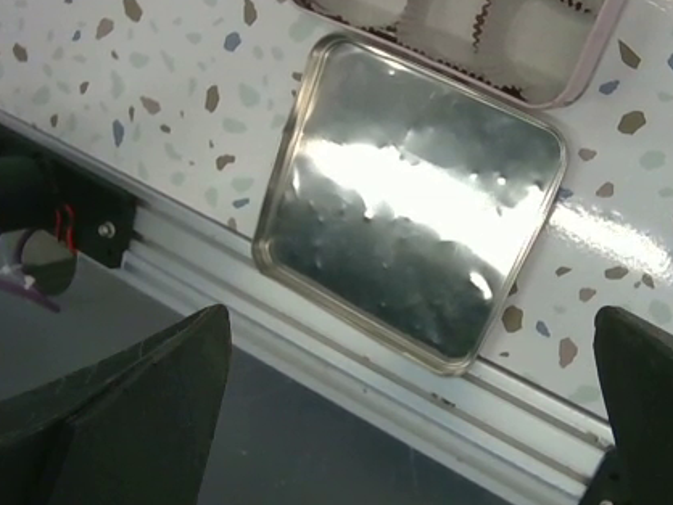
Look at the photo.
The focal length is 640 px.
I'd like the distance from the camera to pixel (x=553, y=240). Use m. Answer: Roughly 0.384 metres
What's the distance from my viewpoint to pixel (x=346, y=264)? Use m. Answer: Roughly 0.457 metres
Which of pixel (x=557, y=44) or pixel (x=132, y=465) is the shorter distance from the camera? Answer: Pixel (x=132, y=465)
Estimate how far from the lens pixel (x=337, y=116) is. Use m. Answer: Roughly 0.436 metres
